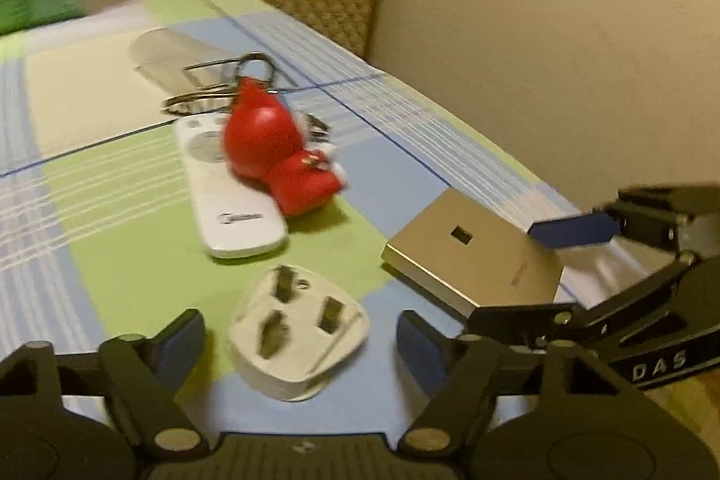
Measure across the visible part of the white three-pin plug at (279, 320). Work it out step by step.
True size ≈ 4.2 cm
Endpoints: (248, 291), (334, 372)
Apparent size = sqrt((334 - 248)^2 + (372 - 291)^2) = 118 px
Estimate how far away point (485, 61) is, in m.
0.768
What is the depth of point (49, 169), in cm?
22.6
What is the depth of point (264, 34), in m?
0.413
